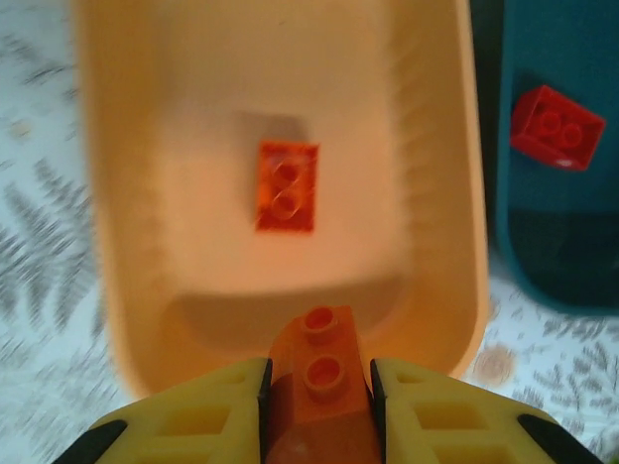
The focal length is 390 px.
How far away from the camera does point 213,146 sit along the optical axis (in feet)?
0.706

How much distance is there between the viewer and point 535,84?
0.801 ft

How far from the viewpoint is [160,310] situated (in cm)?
19.8

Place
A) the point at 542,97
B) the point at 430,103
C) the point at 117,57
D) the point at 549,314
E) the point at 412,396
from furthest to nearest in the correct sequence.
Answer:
the point at 549,314 → the point at 542,97 → the point at 430,103 → the point at 117,57 → the point at 412,396

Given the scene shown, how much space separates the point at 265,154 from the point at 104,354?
5.58 inches

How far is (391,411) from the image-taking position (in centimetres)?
6.5

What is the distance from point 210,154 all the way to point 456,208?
133 millimetres

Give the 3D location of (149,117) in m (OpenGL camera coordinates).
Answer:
(-0.084, 0.060, -0.202)

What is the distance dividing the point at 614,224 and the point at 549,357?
10.0cm

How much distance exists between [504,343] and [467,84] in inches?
6.69

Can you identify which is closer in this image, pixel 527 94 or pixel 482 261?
pixel 482 261

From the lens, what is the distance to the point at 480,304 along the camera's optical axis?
175mm

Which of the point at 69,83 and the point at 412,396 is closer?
the point at 412,396

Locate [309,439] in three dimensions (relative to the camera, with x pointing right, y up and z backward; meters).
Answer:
(0.000, -0.043, -0.079)

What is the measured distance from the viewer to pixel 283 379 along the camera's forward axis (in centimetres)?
8.8

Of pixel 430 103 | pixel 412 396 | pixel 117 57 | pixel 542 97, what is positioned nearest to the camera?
pixel 412 396

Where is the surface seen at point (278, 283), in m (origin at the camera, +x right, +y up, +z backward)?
(-0.018, -0.029, -0.223)

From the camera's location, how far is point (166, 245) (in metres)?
0.210

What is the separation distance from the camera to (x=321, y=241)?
0.226m

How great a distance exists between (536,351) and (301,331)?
0.744 ft

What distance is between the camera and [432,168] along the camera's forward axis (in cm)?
20.2

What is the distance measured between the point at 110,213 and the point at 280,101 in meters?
0.113

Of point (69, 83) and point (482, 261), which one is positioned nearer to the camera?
point (482, 261)
